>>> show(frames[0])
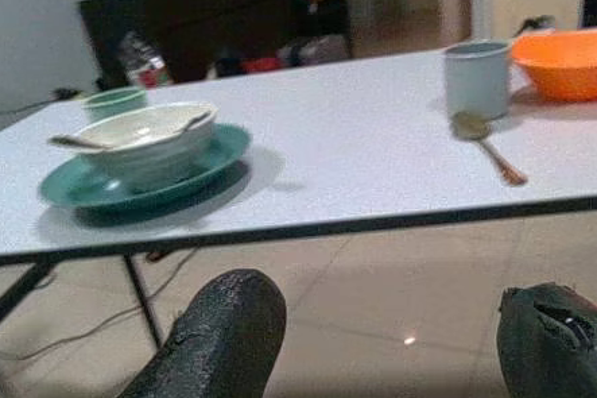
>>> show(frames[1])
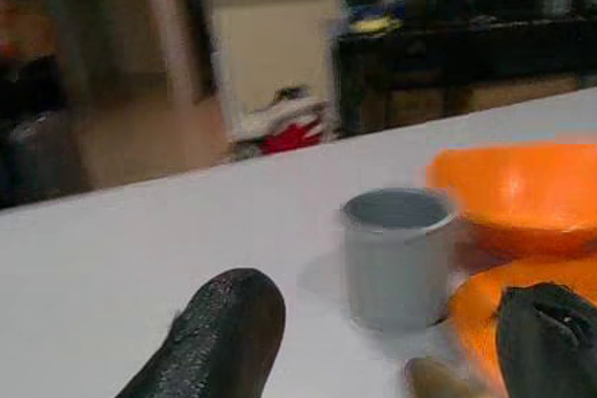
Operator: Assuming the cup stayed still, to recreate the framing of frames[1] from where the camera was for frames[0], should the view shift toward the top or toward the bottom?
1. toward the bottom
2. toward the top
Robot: 2.
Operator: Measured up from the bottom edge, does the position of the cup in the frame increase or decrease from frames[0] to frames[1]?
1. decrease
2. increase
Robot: 1.
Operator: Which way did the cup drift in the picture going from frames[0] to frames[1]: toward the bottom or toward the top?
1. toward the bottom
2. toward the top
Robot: 1.
